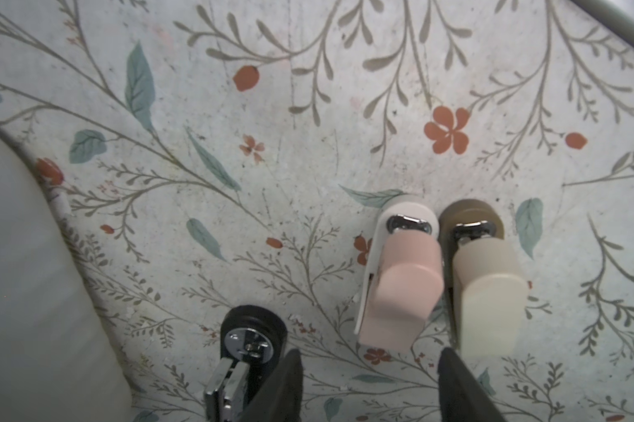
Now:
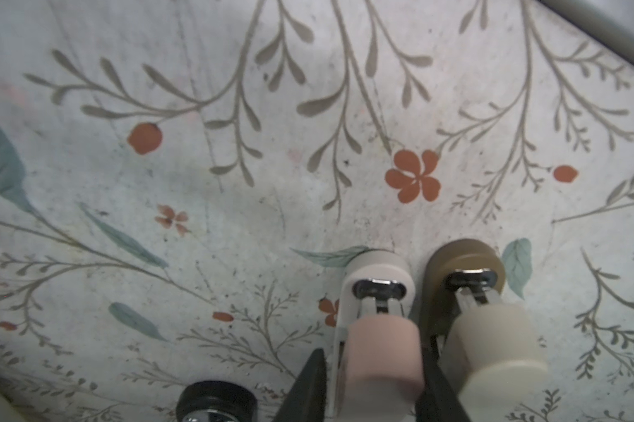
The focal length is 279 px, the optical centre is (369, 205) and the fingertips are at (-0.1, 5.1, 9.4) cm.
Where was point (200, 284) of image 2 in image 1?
[262, 209]
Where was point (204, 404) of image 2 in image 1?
[245, 323]
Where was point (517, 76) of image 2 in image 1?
[539, 51]
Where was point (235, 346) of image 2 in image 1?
[278, 274]
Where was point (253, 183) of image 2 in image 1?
[319, 123]
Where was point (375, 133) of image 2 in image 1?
[420, 89]
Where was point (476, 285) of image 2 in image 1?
[478, 236]
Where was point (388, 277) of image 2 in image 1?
[418, 215]
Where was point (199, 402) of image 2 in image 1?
[241, 321]
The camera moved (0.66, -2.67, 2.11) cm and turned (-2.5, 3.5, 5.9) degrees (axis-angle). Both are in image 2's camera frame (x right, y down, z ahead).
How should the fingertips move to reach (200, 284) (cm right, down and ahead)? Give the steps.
In image 1: (262, 209)
Lens distortion: small
Corrected for the turn = (262, 209) rotated by (2.5, -3.5, -5.9) degrees = (242, 209)
Parallax in y = 209 − 284 = -75 px
Pixels from centre = 209 − 205 = 4 px
Depth = (focal length × move down − pixels from centre × move ahead) / parallax = (279 × (-2.67) − 4 × 2.11) / (-75) = (-744.93 − 8.44) / (-75) = -753.37 / (-75) = 10.0 cm
Right of the camera ≈ -6.0 cm
Down from the camera ≈ 2.6 cm
From the fingertips = (right, down, depth) − fingertips = (-6.0, 2.6, 10.0) − (-0.1, 5.1, 9.4) = (-5.9, -2.5, 0.6) cm
Between the fingers? no
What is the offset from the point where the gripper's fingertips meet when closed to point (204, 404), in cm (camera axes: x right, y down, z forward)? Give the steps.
In image 1: (245, 323)
Lens distortion: small
Corrected for the turn = (245, 323) rotated by (2.5, -3.5, -5.9) degrees = (239, 325)
Parallax in y = 325 − 404 = -79 px
Pixels from centre = 325 − 205 = 120 px
Depth = (focal length × move down − pixels from centre × move ahead) / parallax = (279 × (-2.67) − 120 × 2.11) / (-79) = (-744.93 − 253.2) / (-79) = -998.13 / (-79) = 12.6 cm
Right of the camera ≈ -7.5 cm
Down from the camera ≈ 8.4 cm
From the fingertips = (right, down, depth) − fingertips = (-7.5, 8.4, 12.6) − (-0.1, 5.1, 9.4) = (-7.4, 3.3, 3.2) cm
Between the fingers? no
